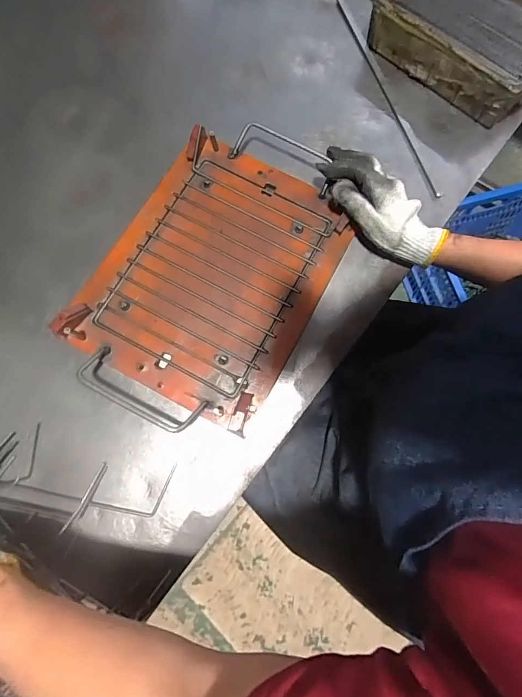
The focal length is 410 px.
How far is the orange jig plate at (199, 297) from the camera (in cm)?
48.5
